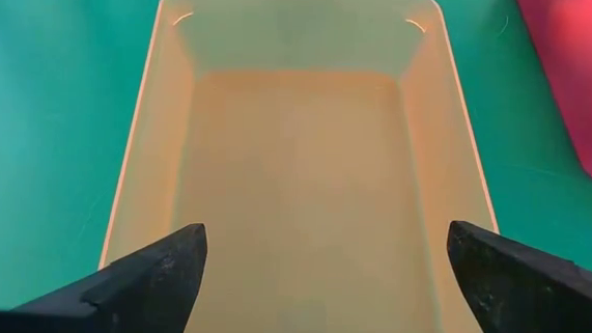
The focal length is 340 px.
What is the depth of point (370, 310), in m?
0.208
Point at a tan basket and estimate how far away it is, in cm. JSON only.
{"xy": [303, 194], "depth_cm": 23.9}
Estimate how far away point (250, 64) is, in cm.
27.6
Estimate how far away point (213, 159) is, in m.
0.250
